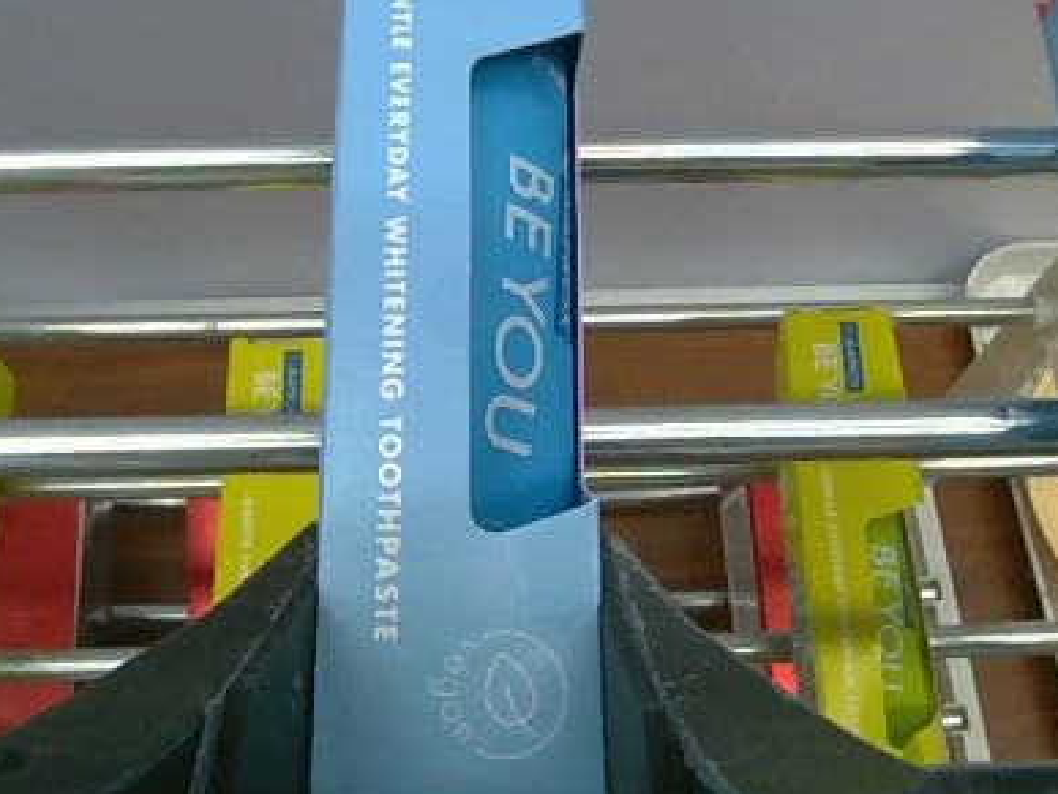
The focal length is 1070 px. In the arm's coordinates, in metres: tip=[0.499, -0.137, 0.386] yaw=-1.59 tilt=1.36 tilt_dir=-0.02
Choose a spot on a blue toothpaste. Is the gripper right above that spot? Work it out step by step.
Blue toothpaste: at (524, 481)
Where the gripper would land: (468, 550)
Gap right in the image: about 0.007 m
Gap up in the image: about 0.000 m
Image right, in the arm's axes = (cos(yaw), sin(yaw)) = (cos(-1.59), sin(-1.59)) = (-0.019, -1.000)
Image up, in the arm's axes = (-sin(yaw), cos(yaw)) = (1.000, -0.019)
Move = gap right * image right + gap up * image up = 0.007 * (-0.019, -1.000) + 0.000 * (1.000, -0.019) = (0.000, -0.007) m
Target = tip + move = (0.499, -0.137) + (0.000, -0.007) = (0.499, -0.144) m
Length of the move = sqrt(0.000^2 + (-0.007)^2) = 0.007 m
Lined up (within 0.02 m)? 0.007 < 0.02, so yes
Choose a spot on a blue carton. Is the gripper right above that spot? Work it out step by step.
Blue carton: at (459, 618)
Where the gripper would land: (468, 550)
Gap right in the image: about 0.000 m
Gap up in the image: about -0.017 m
Image right, in the arm's axes = (cos(yaw), sin(yaw)) = (cos(-1.59), sin(-1.59)) = (-0.019, -1.000)
Image up, in the arm's axes = (-sin(yaw), cos(yaw)) = (1.000, -0.019)
Move = gap right * image right + gap up * image up = 0.000 * (-0.019, -1.000) + (-0.017) * (1.000, -0.019) = (-0.017, 0.000) m
Target = tip + move = (0.499, -0.137) + (-0.017, 0.000) = (0.482, -0.137) m
Length of the move = sqrt((-0.017)^2 + 0.000^2) = 0.017 m
Lined up (within 0.02 m)? 0.017 < 0.02, so yes
